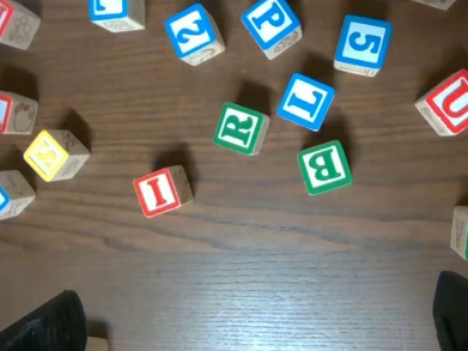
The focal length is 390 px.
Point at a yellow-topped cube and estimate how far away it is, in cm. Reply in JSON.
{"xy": [55, 155], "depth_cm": 29.6}
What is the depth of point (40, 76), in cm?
32.7
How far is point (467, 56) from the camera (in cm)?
26.2
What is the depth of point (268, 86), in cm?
29.0
